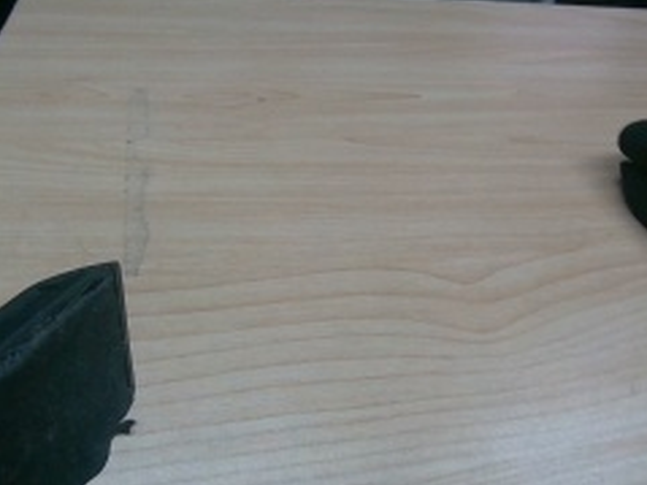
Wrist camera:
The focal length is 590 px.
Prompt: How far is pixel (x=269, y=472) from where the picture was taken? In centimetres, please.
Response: 15.2 cm.

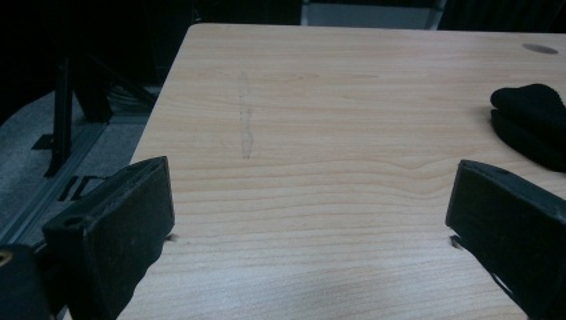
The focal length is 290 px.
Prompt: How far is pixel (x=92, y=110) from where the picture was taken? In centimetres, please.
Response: 118.8 cm.

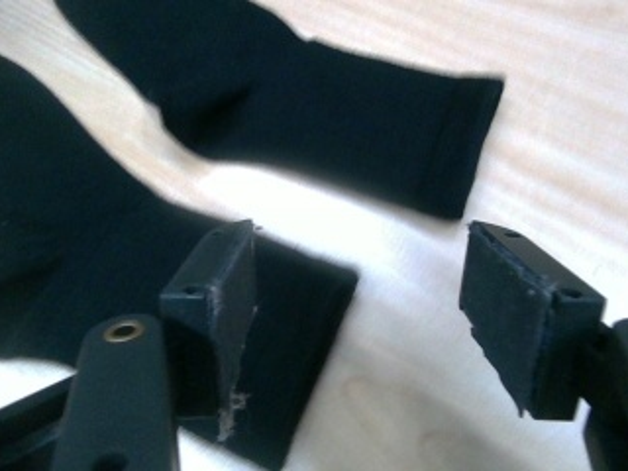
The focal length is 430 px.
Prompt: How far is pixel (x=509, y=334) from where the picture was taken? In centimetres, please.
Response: 8.2 cm.

